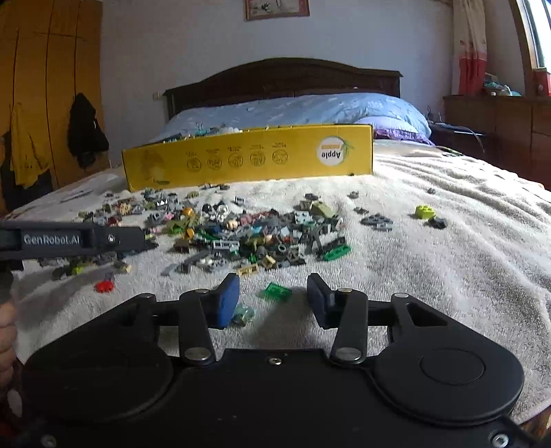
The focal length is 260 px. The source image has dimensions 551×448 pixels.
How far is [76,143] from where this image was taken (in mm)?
1903

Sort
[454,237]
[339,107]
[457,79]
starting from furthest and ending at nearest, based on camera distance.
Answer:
[457,79] → [339,107] → [454,237]

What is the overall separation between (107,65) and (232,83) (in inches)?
63.64

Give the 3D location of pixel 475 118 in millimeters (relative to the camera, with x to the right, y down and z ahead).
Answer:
(1535, -753, 1396)

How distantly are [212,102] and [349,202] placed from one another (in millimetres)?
2167

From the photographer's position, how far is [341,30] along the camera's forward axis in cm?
176.7

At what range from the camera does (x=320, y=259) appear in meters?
0.201

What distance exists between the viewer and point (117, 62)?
205.8 centimetres

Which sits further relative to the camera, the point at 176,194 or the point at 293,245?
the point at 176,194

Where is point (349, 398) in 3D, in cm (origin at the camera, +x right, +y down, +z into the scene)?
(1.5, 3.7, 4.1)

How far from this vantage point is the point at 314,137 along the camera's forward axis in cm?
44.1

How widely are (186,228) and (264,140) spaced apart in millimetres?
243

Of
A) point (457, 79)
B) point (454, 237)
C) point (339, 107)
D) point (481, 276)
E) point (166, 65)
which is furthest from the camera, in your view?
point (166, 65)

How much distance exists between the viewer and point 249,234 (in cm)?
23.7

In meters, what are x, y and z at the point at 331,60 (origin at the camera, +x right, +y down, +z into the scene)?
(0.499, -1.359, 1.896)

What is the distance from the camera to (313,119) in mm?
1429

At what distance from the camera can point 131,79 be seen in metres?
2.129

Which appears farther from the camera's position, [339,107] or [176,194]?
[339,107]

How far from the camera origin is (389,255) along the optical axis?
0.633 ft

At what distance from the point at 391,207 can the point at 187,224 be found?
23.9cm

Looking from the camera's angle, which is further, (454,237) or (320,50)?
(320,50)

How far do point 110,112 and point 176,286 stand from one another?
118.35 inches

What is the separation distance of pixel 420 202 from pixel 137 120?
277.2 centimetres
